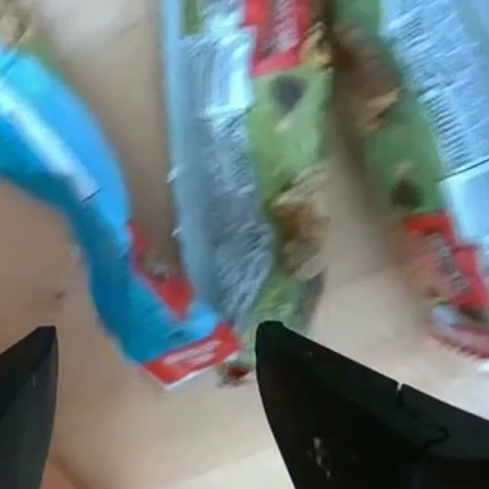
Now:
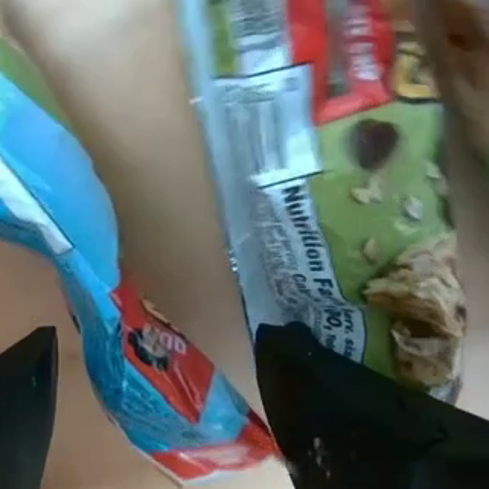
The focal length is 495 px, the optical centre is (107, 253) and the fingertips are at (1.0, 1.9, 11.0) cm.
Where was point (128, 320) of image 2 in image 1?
[138, 244]
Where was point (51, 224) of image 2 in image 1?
[79, 175]
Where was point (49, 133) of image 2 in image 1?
[76, 109]
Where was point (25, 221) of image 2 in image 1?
[58, 173]
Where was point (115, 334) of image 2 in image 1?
[125, 257]
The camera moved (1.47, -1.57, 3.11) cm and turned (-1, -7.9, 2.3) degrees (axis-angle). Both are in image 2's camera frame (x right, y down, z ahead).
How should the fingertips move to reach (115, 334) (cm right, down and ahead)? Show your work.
In image 1: (125, 257)
Lens distortion: small
Without the rotation = (125, 257) rotated by (1, 7.9, -2.3) degrees = (194, 246)
Disparity in y = 246 − 334 = -88 px
Pixels from centre = 246 − 253 = -7 px
Depth = (focal length × move down − pixels from centre × move ahead) ÷ disparity = (495 × (-1.57) − (-7) × 3.11) ÷ (-88) = (-777.15 − (-21.77)) ÷ (-88) = -755.38 ÷ (-88) = 8.6 cm
Right of the camera = (x − centre x) × depth ÷ focal length = (115 − 107) × 8.6 ÷ 495 = 0.1 cm
Down from the camera = (y − centre y) × depth ÷ focal length = (334 − 253) × 8.6 ÷ 495 = 1.4 cm
From the fingertips = (right, down, depth) − fingertips = (0.1, 1.4, 8.6) − (1.0, 1.9, 11.0) = (-0.9, -0.5, -2.4) cm
Between the fingers? maybe
